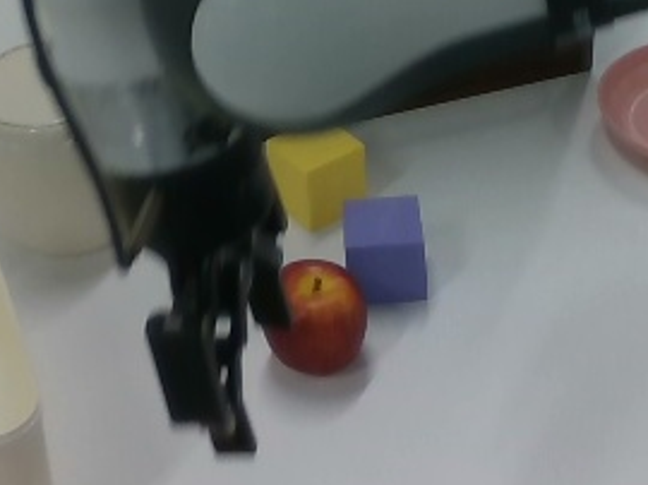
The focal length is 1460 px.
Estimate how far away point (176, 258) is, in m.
0.676
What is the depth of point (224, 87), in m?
0.512
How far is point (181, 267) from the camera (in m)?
0.678
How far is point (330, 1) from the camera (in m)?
0.493
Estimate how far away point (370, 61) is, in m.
0.507
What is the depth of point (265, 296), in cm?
78.8
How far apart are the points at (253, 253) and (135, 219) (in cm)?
8.9
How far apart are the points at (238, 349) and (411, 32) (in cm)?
24.9
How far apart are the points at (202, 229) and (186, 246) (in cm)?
1.2
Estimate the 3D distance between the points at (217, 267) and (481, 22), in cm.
23.7
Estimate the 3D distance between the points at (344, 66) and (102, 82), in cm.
15.3
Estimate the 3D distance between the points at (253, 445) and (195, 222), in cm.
13.1
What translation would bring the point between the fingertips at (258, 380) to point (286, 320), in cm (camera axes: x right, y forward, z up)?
1.5, 3.1, 2.5
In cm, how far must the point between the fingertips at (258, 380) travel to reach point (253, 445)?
5.0
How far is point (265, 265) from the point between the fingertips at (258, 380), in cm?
6.0
